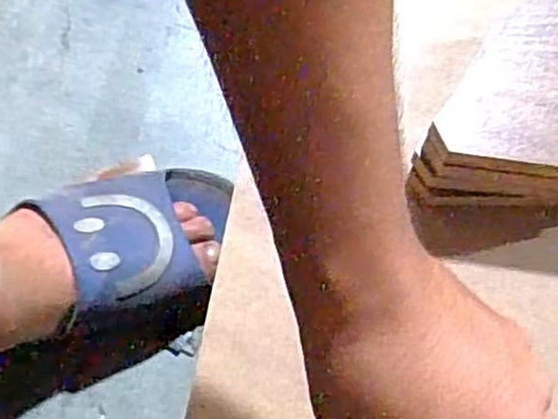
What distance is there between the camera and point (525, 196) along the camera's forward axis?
43.3 centimetres

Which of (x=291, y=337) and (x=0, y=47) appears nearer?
(x=291, y=337)

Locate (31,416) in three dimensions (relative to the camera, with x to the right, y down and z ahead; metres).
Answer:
(-0.177, 0.148, 0.504)

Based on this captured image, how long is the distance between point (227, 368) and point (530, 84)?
0.796ft

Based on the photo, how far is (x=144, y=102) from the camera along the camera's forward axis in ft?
1.981

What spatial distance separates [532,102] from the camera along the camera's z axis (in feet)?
1.348

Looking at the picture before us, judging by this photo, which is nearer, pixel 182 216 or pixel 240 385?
pixel 240 385

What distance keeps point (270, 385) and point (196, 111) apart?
27.1 cm

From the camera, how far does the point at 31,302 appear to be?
44.5 centimetres

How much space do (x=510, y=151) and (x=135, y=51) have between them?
35.1 cm

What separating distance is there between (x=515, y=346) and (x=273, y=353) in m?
0.168

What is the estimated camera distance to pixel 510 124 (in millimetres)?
405

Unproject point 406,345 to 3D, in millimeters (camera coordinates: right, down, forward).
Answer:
(46, 49, 254)

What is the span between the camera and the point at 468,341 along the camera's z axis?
0.876ft

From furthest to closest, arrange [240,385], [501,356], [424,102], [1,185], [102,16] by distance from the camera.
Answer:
[102,16] > [1,185] > [424,102] > [240,385] > [501,356]

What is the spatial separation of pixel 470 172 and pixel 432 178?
0.076 feet

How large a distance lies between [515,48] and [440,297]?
219 millimetres

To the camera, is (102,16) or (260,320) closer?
(260,320)

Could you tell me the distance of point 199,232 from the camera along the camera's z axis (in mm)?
525

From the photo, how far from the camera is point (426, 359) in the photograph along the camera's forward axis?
0.256m

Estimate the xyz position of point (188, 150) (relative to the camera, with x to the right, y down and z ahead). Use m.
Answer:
(-0.074, -0.048, 0.585)

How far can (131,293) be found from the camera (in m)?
0.480

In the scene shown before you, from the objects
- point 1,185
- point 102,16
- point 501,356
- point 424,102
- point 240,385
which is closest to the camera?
point 501,356
